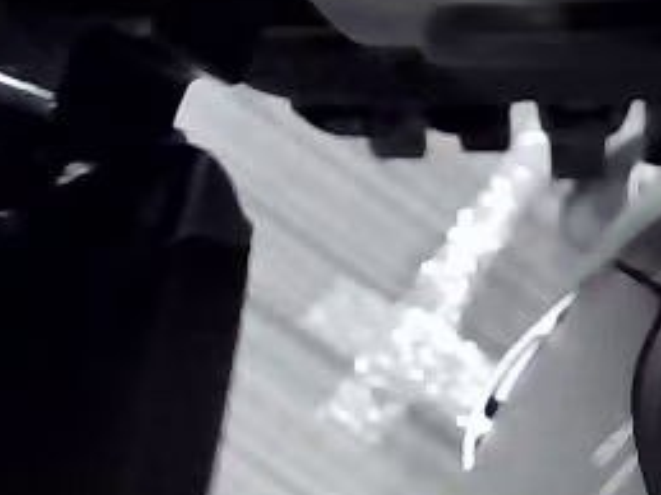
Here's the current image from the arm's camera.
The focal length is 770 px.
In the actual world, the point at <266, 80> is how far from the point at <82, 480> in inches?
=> 1.6 inches
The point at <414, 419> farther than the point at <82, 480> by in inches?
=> 23.6 inches
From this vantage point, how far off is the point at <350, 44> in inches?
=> 3.0 inches
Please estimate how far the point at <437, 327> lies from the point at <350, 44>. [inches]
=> 23.0 inches
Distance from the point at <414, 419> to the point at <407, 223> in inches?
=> 6.8 inches
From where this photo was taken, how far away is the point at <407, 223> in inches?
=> 25.0 inches
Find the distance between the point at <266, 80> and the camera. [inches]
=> 3.2 inches
